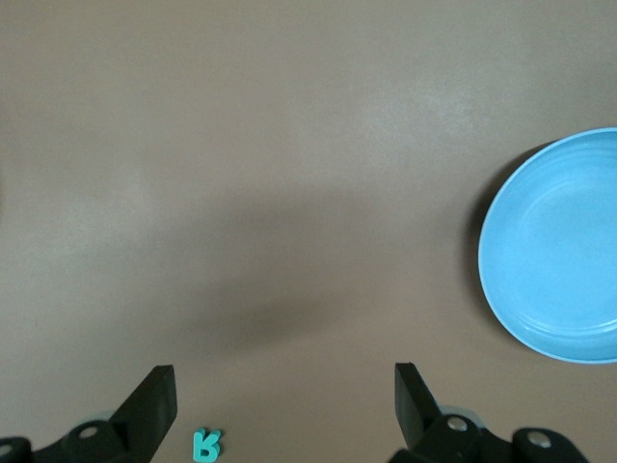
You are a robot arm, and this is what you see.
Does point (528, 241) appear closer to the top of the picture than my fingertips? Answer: yes
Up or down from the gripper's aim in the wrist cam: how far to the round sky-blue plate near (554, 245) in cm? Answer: 3.0 centimetres up
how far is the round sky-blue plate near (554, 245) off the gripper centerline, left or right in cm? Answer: 22.7 centimetres right
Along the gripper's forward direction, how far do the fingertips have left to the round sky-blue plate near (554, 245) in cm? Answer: 16.3 centimetres
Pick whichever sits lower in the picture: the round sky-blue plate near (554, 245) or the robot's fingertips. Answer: the robot's fingertips
